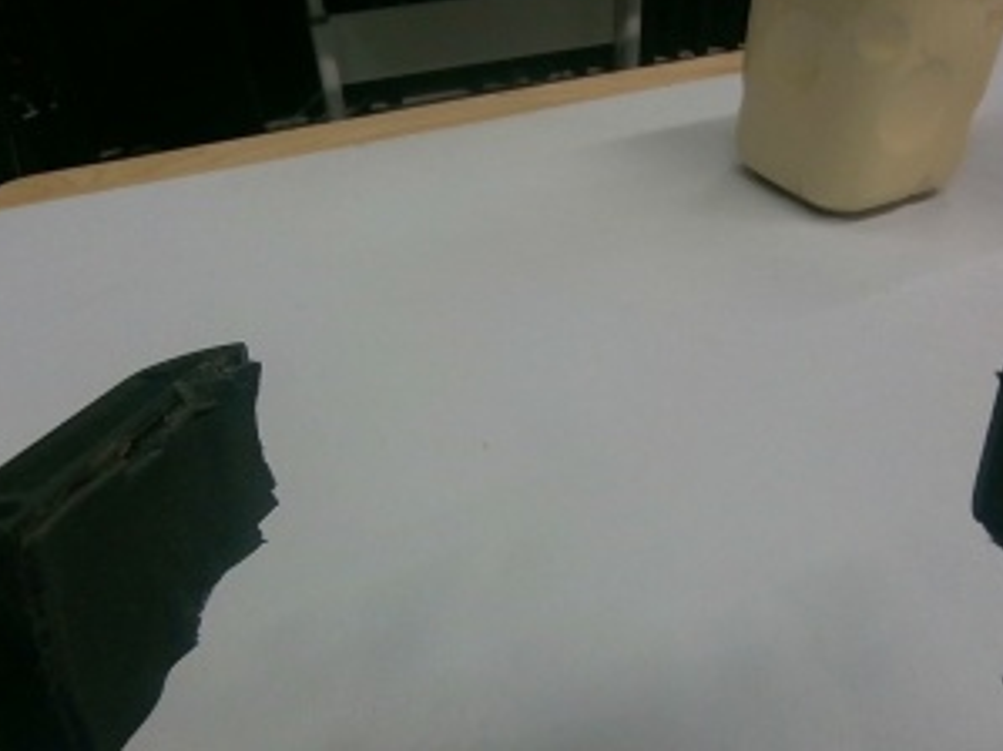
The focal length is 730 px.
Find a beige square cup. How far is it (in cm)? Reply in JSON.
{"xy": [870, 75], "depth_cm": 27.8}
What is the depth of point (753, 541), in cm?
18.8
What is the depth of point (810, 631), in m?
0.167
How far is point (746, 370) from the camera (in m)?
0.242
